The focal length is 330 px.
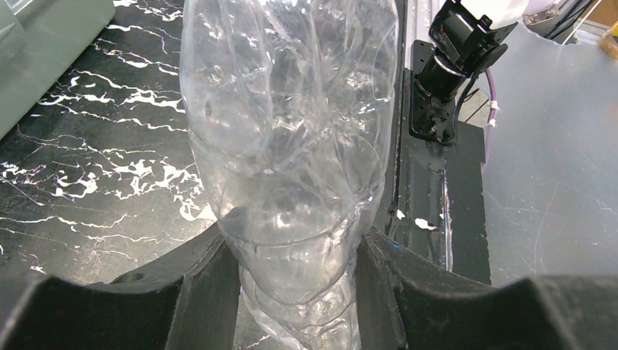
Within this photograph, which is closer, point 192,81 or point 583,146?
point 192,81

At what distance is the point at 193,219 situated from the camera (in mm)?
353

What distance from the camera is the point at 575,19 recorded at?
63.4 cm

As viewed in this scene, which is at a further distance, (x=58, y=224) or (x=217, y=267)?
(x=58, y=224)

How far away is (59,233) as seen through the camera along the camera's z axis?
1.048ft

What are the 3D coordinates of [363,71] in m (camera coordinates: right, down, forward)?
(0.014, -0.026, 0.083)

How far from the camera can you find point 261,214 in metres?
0.083

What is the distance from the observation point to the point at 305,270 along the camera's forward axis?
9.2cm

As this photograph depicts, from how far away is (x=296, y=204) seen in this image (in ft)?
0.275

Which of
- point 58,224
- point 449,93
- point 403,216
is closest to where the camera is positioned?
point 58,224

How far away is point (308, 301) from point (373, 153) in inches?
1.95

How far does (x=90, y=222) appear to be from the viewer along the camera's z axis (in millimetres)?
330

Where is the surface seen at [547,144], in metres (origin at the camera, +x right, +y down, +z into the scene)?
(0.370, -0.046, 0.512)

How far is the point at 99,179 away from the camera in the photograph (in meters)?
0.352

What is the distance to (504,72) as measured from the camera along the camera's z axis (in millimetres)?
576

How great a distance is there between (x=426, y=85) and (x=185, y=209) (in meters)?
0.376

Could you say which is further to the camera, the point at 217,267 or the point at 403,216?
the point at 403,216

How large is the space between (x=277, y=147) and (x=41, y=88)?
42.9 centimetres

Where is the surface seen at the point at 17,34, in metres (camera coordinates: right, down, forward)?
(-0.278, -0.134, 0.305)

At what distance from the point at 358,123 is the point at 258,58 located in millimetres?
30

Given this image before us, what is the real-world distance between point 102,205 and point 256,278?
0.317 meters

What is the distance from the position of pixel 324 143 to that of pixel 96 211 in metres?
0.343

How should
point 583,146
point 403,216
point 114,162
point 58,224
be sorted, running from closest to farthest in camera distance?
point 58,224
point 114,162
point 403,216
point 583,146
